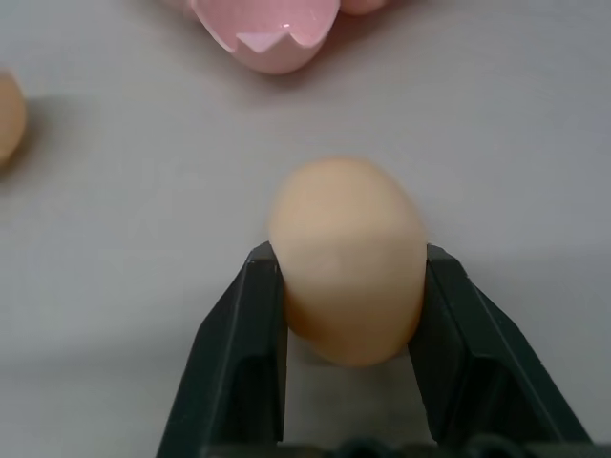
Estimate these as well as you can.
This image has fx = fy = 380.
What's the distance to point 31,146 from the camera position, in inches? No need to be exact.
5 inches.
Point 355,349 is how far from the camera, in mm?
Around 77 millimeters.
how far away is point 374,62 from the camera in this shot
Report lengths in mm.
151 millimeters.
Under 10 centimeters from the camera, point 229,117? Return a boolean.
false
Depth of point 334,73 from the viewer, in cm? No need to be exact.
It's about 15 centimeters away.
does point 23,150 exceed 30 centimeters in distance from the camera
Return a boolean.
false
